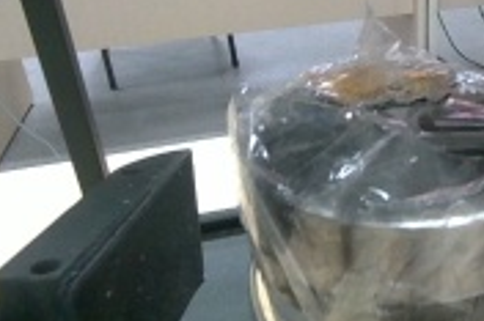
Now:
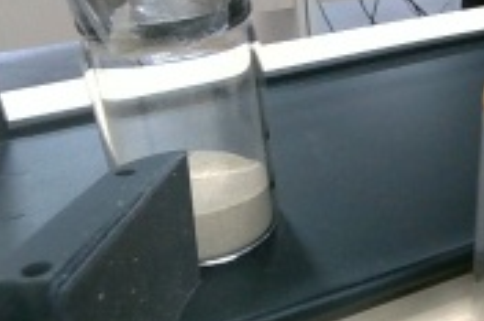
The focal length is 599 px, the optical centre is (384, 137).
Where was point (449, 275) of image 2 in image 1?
out of view
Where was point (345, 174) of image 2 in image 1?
out of view
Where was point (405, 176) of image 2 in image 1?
out of view
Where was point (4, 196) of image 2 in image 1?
out of view
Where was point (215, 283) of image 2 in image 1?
out of view
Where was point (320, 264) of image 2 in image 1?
out of view
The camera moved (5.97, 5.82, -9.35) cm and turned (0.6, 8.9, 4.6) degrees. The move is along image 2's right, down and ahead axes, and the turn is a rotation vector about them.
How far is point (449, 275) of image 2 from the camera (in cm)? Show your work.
Match in image 1: out of view, so can't triangulate
Estimated depth ~ 22.6 cm
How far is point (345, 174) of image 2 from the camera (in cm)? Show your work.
Match in image 1: out of view, so can't triangulate
Estimated depth ~ 27.4 cm
